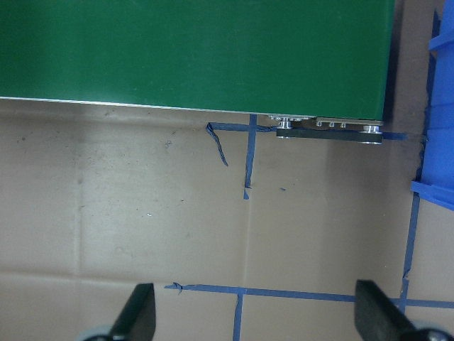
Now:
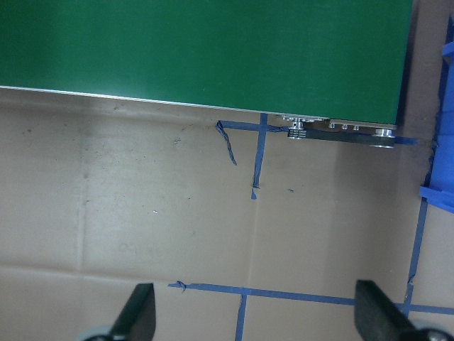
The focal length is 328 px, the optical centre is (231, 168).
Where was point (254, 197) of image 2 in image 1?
[246, 197]
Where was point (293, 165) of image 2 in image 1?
[284, 164]
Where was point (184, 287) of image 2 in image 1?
[181, 288]
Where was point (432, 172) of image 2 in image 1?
[423, 167]
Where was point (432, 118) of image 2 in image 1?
[421, 112]
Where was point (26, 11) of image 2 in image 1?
[14, 22]
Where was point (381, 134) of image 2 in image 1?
[369, 131]
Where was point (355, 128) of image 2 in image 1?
[342, 125]
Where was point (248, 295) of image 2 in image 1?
[244, 295]
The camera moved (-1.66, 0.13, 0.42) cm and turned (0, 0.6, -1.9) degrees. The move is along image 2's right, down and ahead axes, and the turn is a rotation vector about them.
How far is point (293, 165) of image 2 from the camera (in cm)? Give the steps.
Same point in image 1: (284, 164)
Lens distortion: small
Corrected for the turn = (284, 164) rotated by (0, -0.6, 1.9) degrees = (281, 166)
Shift in x = 281 − 293 = -12 px
Pixels from centre = 281 − 231 = 50 px
Depth = (focal length × move right − pixels from centre × move ahead) ÷ shift = (328 × (-1.66) − 50 × 0.42) ÷ (-12) = (-544.48 − 21) ÷ (-12) = -565.48 ÷ (-12) = 47.1 cm
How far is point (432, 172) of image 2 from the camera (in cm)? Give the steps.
Same point in image 1: (423, 167)
Lens distortion: small
Corrected for the turn = (423, 167) rotated by (0, -0.6, 1.9) degrees = (418, 173)
Shift in x = 418 − 432 = -14 px
Pixels from centre = 418 − 231 = 187 px
Depth = (focal length × move right − pixels from centre × move ahead) ÷ shift = (328 × (-1.66) − 187 × 0.42) ÷ (-14) = (-544.48 − 78.54) ÷ (-14) = -623.02 ÷ (-14) = 44.5 cm
